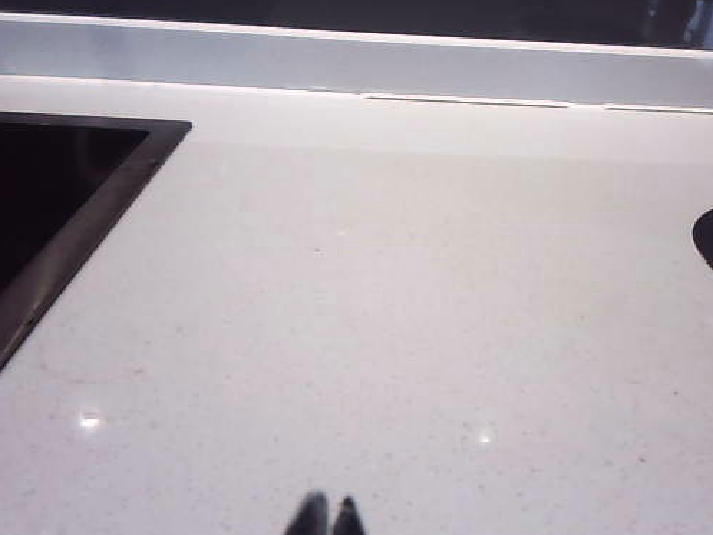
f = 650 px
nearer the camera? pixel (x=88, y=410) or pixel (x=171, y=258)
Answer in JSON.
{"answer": "pixel (x=88, y=410)"}
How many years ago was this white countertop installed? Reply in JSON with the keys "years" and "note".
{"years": null, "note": "The photo can't show when the countertop was installed."}
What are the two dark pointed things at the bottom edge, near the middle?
The gripper's finger tips
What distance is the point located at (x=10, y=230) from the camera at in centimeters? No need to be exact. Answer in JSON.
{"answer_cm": 37}
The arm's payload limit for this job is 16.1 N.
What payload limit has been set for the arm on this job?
The arm's payload limit is set at 16.1 N.
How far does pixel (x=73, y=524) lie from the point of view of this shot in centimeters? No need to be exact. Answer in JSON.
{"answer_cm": 21}
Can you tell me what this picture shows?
A mostly bare, pale speckled countertop with a dark, framed rectangular area on the left, part of a dark rounded shape at the right edge, and two dark gripper tips at the bottom.
